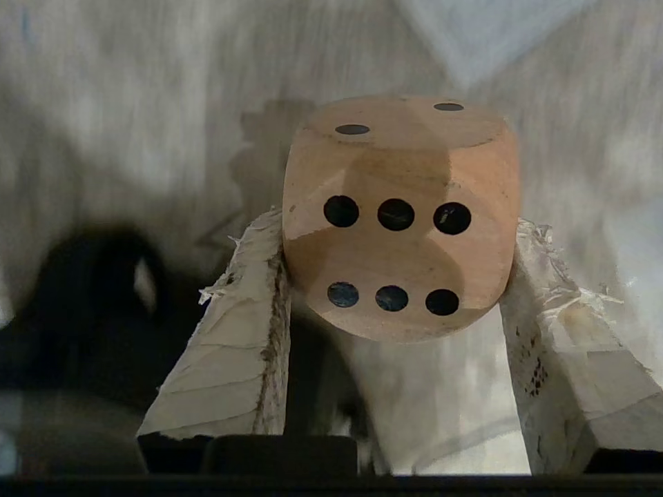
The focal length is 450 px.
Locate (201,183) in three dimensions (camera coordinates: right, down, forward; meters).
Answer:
(-0.134, -0.067, 0.467)

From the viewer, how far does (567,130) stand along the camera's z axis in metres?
0.37

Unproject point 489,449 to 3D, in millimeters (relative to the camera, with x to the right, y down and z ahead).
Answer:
(236, 300, 642)

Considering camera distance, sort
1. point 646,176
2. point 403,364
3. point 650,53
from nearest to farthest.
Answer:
1. point 650,53
2. point 646,176
3. point 403,364

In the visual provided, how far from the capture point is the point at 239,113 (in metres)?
0.41

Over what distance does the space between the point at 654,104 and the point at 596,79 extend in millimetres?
54

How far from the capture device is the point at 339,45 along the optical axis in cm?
36.4

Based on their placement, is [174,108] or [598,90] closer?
[598,90]

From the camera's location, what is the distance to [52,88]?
43.5 cm

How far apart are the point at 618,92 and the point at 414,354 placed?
35.7 centimetres

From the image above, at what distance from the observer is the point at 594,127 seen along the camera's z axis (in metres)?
0.36

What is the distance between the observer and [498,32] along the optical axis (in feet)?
1.10

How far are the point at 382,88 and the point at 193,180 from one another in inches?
8.51

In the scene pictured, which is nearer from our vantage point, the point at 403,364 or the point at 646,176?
the point at 646,176

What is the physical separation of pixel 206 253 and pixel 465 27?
0.36 m

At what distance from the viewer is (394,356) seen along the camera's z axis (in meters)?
0.56

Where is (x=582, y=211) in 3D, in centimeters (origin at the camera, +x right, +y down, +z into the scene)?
(23.7, -3.5, 40.4)

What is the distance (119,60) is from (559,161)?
15.92 inches

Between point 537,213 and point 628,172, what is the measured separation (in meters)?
0.08

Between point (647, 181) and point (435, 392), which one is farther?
point (435, 392)

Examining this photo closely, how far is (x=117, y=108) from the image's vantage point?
43.5 cm

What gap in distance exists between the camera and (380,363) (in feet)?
1.89

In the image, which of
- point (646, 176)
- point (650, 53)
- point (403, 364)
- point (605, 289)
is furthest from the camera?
point (403, 364)
